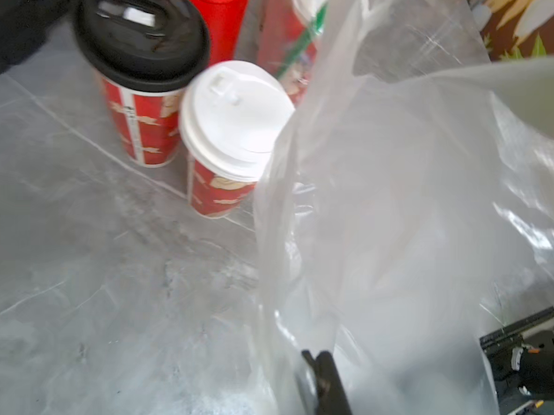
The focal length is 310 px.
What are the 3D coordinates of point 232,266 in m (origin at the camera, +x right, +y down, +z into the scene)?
(-0.048, 0.063, 0.377)

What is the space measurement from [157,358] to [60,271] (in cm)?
12.1

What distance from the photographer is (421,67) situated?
1.959ft

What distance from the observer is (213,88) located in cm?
22.4

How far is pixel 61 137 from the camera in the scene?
1.182 ft

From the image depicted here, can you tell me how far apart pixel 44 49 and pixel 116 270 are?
9.83 inches

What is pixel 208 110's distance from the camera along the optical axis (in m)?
0.219

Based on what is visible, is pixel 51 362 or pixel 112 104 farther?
pixel 51 362

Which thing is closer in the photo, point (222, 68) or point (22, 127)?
point (222, 68)

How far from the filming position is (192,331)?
0.347 meters

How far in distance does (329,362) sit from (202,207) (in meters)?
0.281

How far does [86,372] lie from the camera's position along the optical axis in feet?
1.028

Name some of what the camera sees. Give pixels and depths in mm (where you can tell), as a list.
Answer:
- black-lidded red printed paper cup (141,25): 220 mm
- thin transparent crinkly carrier bag (424,217)
- white-lidded paper cup (233,110): 226 mm

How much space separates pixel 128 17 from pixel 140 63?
0.032m

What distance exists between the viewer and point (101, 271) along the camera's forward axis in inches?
13.30

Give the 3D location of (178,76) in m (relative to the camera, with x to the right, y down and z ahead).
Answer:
(-0.069, -0.088, 0.232)

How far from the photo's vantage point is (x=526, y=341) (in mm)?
472

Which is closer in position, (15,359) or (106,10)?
(106,10)
